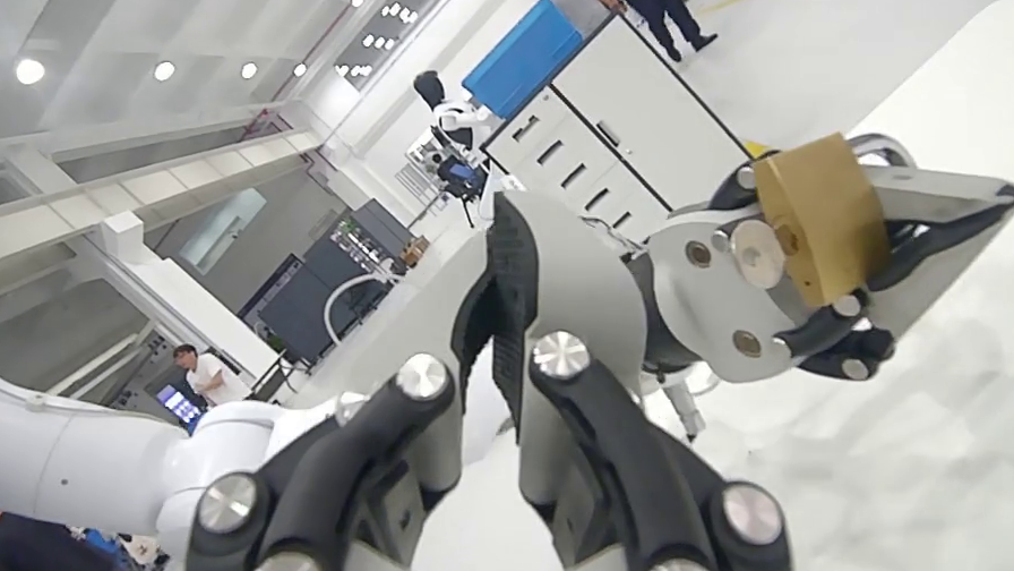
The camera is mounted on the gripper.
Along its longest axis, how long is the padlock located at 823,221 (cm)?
4.7
